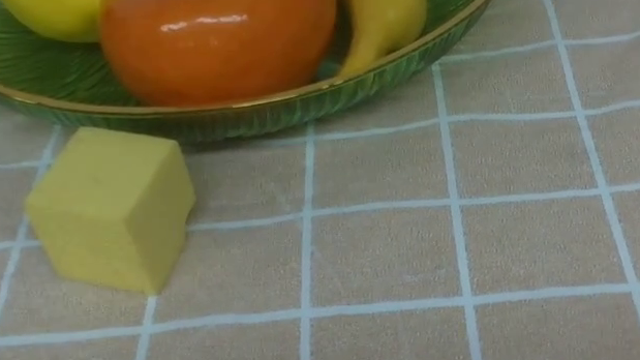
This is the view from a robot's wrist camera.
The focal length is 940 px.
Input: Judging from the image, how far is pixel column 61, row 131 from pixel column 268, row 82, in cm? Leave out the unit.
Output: 9.5
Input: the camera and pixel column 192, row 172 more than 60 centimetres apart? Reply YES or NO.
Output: NO.
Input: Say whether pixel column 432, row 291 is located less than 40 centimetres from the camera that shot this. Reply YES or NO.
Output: YES.
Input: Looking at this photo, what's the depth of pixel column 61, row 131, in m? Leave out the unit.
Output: 0.355
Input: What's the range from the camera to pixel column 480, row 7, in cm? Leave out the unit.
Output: 31.5
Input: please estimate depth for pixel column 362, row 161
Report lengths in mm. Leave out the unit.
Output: 322
